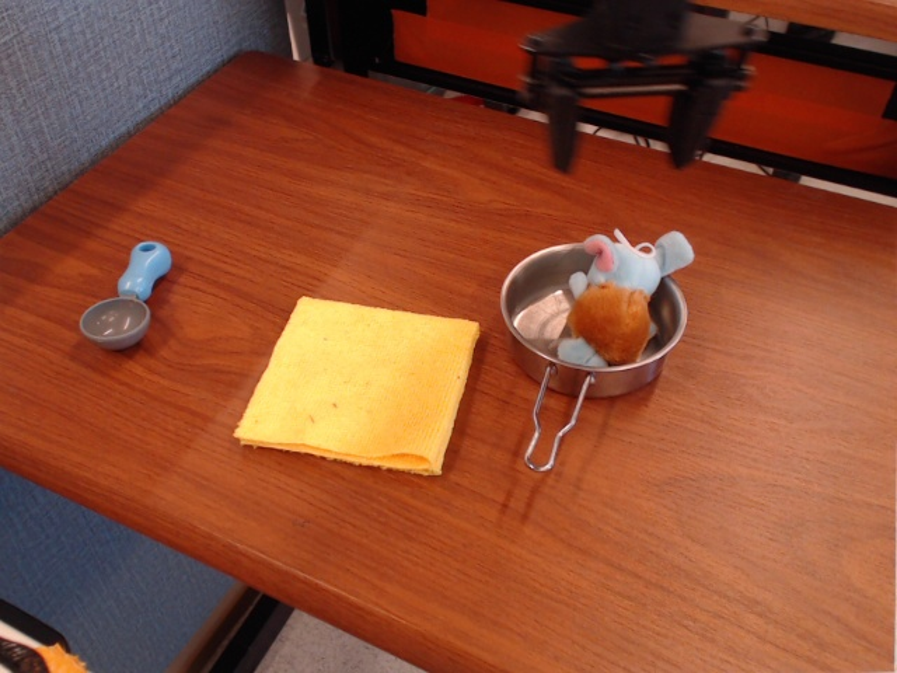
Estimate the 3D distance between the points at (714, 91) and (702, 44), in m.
0.022
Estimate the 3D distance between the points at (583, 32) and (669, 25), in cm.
3.8
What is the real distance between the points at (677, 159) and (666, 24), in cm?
7.8
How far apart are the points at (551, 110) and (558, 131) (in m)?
0.013
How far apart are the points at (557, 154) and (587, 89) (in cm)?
3.4
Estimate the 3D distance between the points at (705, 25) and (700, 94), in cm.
2.9
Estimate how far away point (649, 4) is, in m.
0.341
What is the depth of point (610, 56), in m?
0.361
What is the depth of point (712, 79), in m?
0.372
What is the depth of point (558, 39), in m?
0.366
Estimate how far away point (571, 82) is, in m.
0.378
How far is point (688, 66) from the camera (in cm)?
38.3
